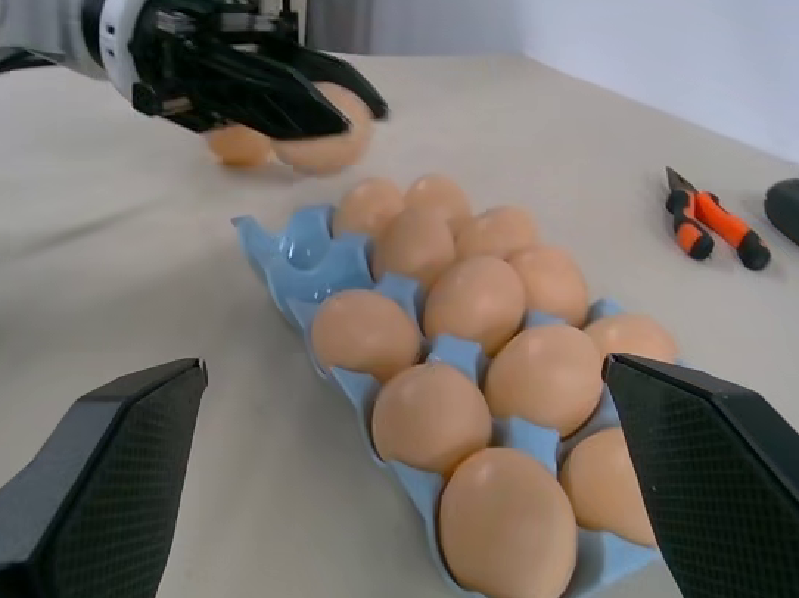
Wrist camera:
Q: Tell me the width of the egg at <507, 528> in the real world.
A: Approximately 4.2 cm.
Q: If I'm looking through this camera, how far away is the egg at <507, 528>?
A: Around 16.9 cm.
